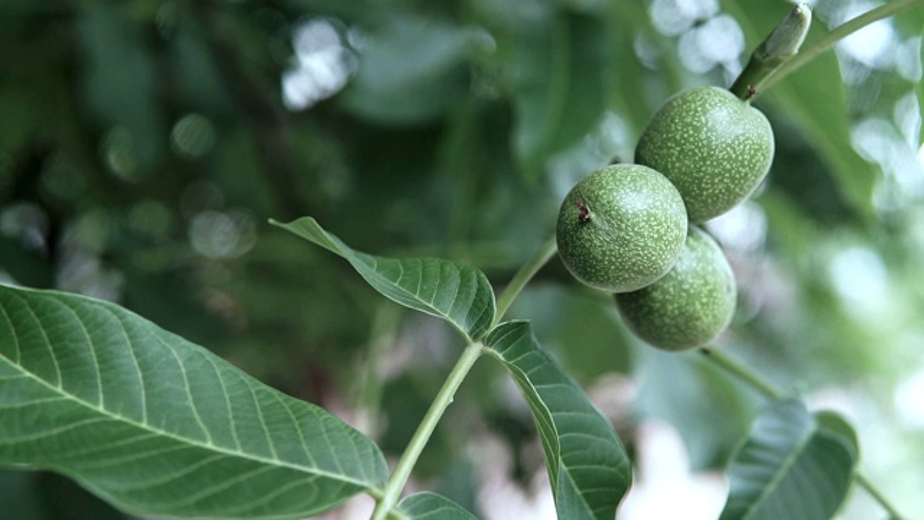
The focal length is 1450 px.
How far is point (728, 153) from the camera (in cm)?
45.4
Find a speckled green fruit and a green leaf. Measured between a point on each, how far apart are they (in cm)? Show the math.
Speckled green fruit: at (708, 149), depth ~ 45.0 cm
Green leaf: at (417, 280), depth ~ 43.1 cm
Difference in the image plane ~ 9.9 cm
Depth difference = 45.0 - 43.1 = 1.9 cm
Total distance = sqrt(difference in the image plane**2 + depth difference**2) = sqrt(9.9**2 + 1.9**2) = 10.1 cm
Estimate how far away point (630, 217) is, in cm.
42.9
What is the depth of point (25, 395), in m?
0.386
